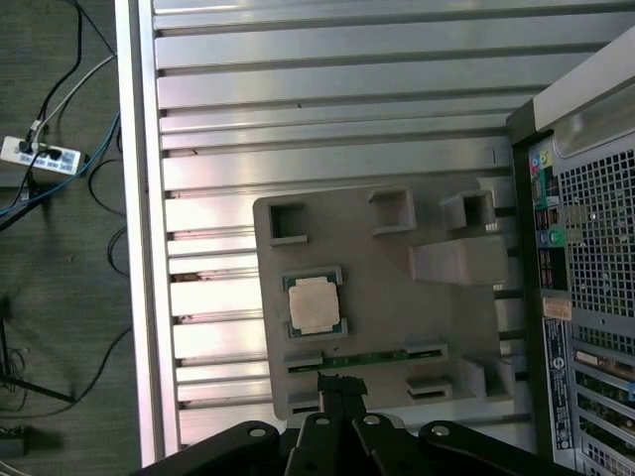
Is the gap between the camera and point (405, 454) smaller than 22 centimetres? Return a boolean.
true
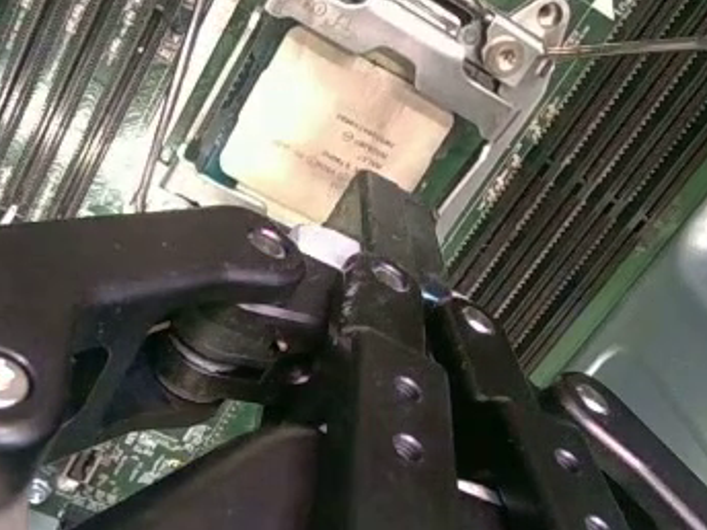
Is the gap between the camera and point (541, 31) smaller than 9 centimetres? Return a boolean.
false
